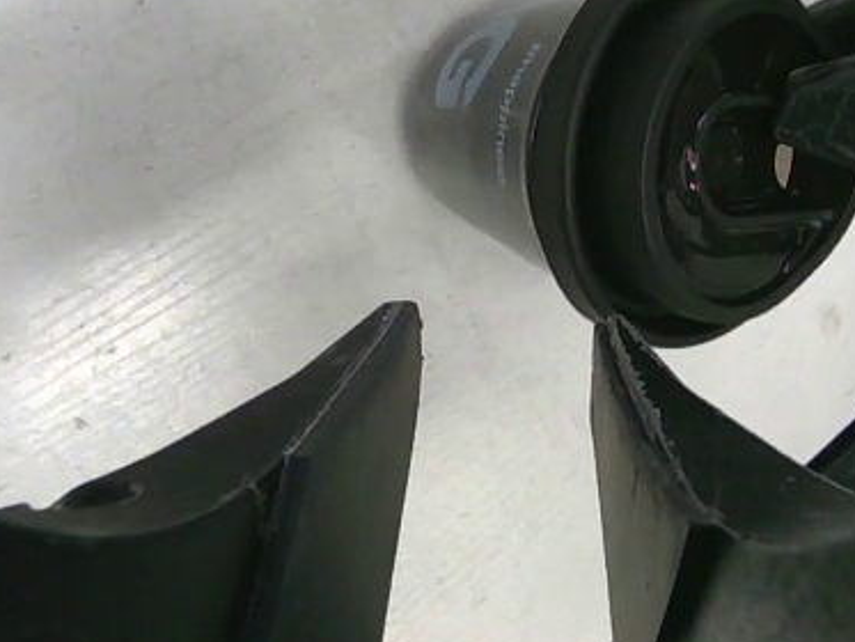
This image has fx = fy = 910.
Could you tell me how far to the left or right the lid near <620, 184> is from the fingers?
right: 0.8 in
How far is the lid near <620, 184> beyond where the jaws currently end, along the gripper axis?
about 1.5 in
